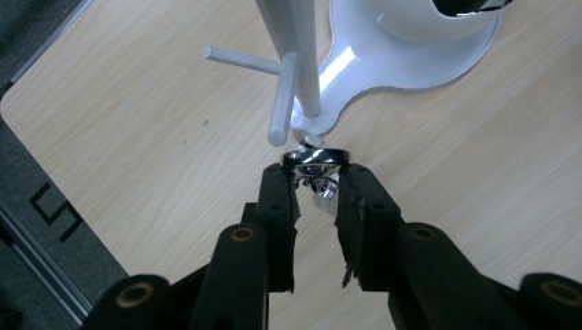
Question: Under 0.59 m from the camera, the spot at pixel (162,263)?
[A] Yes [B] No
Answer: [A] Yes

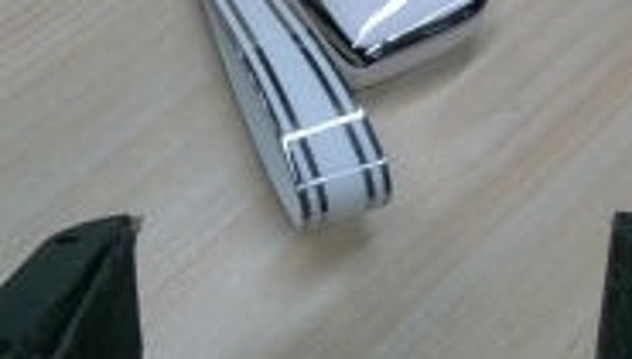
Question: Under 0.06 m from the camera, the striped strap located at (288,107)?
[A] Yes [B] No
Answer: [B] No

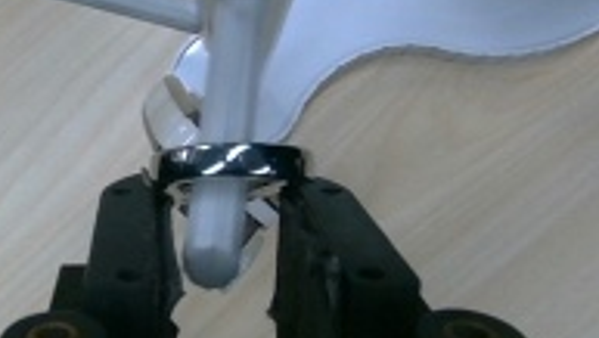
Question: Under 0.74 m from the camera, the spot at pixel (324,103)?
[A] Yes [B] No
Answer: [A] Yes

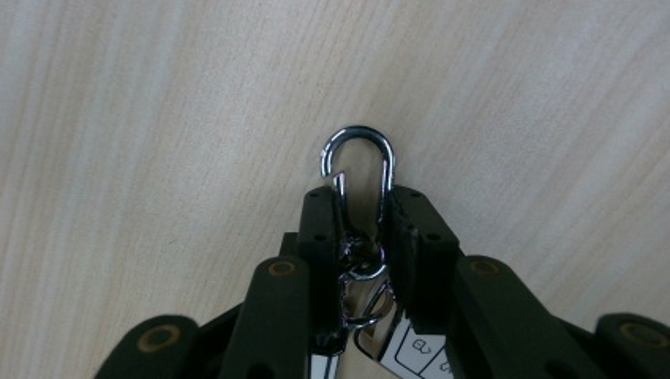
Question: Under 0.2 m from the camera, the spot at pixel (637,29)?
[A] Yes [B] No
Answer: [A] Yes

